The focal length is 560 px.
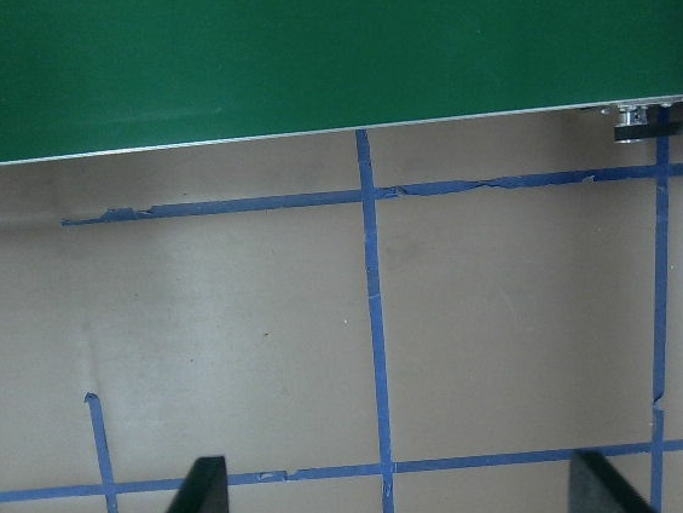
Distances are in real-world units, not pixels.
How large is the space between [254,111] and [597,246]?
29.5 cm

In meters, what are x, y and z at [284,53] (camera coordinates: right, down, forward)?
(-0.037, -0.132, 0.368)

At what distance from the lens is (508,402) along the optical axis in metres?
0.48

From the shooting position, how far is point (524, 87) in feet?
1.21

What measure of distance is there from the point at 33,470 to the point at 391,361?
0.33 meters

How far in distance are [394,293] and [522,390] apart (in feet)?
0.46

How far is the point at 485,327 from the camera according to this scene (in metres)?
0.47

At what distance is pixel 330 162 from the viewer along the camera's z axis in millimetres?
451

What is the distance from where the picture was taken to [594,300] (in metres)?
0.47

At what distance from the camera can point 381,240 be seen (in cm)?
46.0

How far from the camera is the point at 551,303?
46.7 centimetres

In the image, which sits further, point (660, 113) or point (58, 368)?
point (58, 368)

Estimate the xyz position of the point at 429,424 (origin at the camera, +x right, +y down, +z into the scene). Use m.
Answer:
(0.077, 0.145, 0.485)

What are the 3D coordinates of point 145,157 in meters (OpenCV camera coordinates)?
(-0.156, -0.078, 0.452)

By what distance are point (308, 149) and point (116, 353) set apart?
23.6 centimetres

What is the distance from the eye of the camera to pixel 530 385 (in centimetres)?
47.8

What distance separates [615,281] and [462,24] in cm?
24.8

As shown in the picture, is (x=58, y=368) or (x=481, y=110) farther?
(x=58, y=368)

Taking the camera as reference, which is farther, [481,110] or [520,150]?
[520,150]

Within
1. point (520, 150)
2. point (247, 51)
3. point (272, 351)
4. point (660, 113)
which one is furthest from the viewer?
point (272, 351)

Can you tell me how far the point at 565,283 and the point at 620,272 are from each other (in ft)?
0.15

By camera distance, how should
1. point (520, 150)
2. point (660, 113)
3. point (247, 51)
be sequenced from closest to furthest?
point (247, 51), point (660, 113), point (520, 150)

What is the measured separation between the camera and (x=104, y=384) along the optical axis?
0.48m
